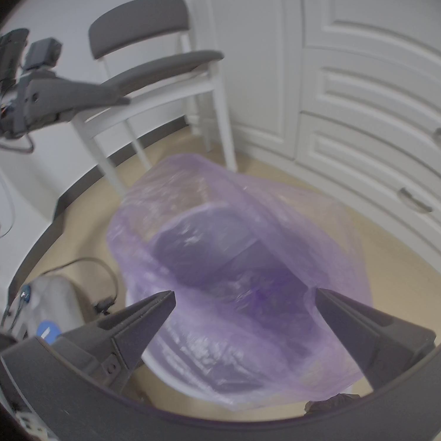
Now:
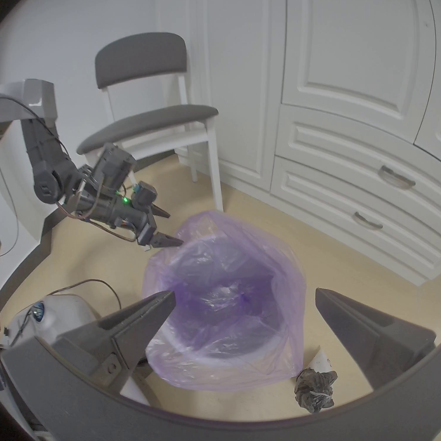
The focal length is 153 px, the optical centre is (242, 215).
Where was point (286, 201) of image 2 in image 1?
[314, 171]
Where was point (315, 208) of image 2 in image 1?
[351, 180]
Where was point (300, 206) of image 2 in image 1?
[332, 177]
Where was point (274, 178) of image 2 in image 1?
[299, 142]
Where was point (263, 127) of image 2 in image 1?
[284, 77]
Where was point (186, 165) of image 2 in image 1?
[199, 134]
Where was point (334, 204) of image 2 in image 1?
[375, 176]
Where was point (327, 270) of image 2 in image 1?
[361, 259]
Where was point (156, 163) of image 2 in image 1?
[169, 136]
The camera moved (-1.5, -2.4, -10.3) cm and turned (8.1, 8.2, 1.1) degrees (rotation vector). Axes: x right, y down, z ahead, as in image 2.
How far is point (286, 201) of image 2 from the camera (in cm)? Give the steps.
Match in image 1: (314, 171)
Lens distortion: too large to triangulate
Depth ~ 65.2 cm
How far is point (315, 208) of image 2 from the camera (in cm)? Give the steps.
Match in image 1: (351, 180)
Lens distortion: too large to triangulate
Depth ~ 56.2 cm
